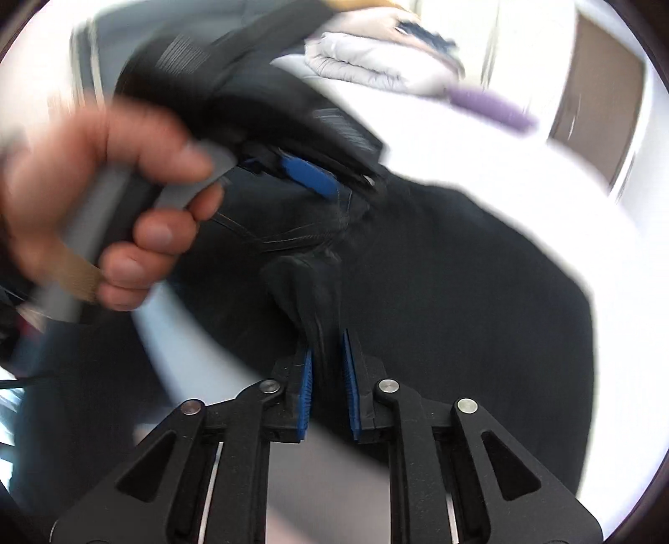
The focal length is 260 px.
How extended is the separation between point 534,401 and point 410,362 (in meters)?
0.111

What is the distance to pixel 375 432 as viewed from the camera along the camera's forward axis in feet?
0.219

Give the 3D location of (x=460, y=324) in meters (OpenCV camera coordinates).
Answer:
(0.094, 0.036, 0.166)

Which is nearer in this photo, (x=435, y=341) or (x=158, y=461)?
(x=158, y=461)

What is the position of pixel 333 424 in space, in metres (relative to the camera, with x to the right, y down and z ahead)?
(0.003, 0.086, 0.130)

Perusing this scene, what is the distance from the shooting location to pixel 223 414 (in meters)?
0.069

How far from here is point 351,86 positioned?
2.702ft

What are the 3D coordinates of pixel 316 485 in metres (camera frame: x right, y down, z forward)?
(-0.007, 0.120, 0.111)

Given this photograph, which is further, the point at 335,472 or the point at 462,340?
the point at 462,340

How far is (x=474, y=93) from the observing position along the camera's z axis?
2.259ft

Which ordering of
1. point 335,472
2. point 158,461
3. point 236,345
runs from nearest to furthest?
1. point 158,461
2. point 335,472
3. point 236,345

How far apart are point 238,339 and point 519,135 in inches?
41.89

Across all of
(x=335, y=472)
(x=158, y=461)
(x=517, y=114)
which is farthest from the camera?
(x=517, y=114)

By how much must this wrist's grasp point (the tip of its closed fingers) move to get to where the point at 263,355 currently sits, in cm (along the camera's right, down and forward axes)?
(-4.1, 1.4, 2.2)

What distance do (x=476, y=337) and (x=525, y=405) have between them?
0.228 ft

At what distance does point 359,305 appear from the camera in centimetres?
17.1

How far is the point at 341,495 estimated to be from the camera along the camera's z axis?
10.6cm

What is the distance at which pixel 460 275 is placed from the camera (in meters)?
0.186

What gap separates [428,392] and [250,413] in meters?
0.119

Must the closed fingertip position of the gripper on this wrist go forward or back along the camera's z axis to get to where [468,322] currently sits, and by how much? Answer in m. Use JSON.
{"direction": "forward", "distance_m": 0.037}

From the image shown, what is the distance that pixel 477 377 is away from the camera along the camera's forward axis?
14.6cm

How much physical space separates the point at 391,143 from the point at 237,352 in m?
0.403

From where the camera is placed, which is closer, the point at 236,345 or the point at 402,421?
the point at 402,421

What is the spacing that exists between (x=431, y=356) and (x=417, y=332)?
0.063 feet

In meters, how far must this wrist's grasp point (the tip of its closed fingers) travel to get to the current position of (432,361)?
0.073

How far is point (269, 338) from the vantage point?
15.7cm

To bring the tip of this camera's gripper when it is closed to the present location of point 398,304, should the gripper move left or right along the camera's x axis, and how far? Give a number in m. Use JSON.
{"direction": "right", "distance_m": 0.047}
